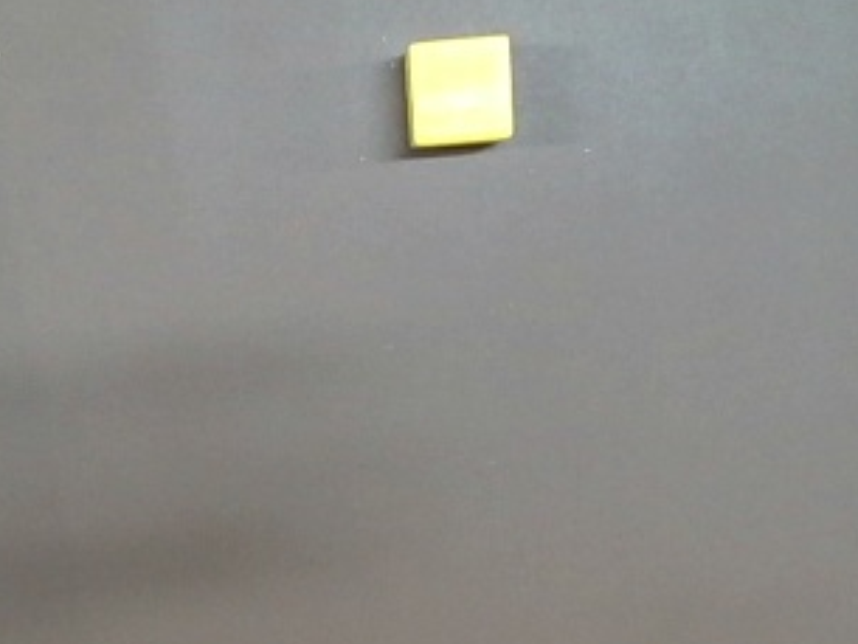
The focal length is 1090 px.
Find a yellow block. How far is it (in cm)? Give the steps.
Position in the image: (457, 80)
Endpoints: (455, 40), (463, 144)
Size in the image = sqrt((463 - 455)^2 + (144 - 40)^2) = 104 px
True size: about 5.1 cm
Depth = focal length * true size / size in the image = 1090 * 5.1 / 104 = 53.5 cm
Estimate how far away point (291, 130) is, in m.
0.58
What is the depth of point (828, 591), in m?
0.64
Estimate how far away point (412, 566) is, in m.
0.65
